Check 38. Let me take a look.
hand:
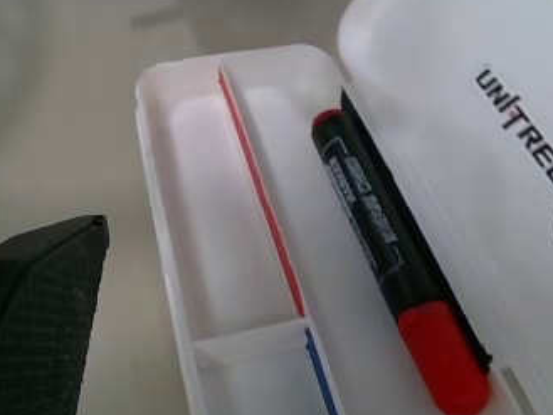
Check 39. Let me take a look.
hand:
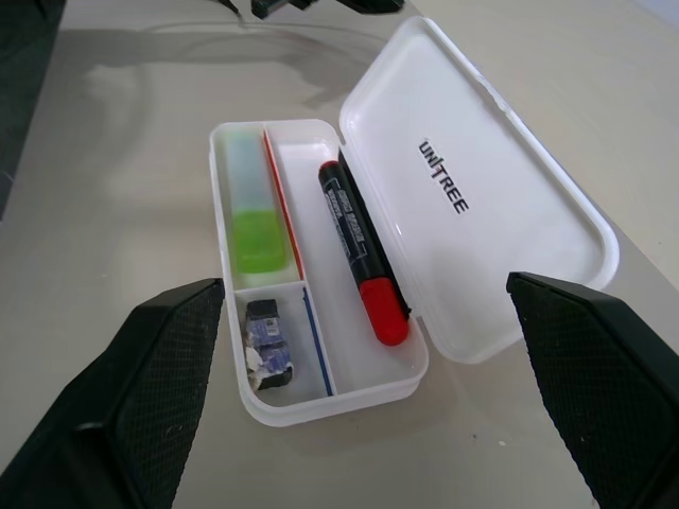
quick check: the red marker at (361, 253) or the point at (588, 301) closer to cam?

The point at (588, 301)

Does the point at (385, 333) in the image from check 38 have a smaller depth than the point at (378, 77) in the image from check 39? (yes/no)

Yes

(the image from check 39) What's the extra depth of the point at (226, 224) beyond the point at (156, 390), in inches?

Roughly 7.3 inches

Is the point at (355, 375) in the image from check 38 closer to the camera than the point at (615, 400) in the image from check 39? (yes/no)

No

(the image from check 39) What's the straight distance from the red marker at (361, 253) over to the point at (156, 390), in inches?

Roughly 6.6 inches

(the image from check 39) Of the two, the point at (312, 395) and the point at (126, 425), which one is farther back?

The point at (312, 395)

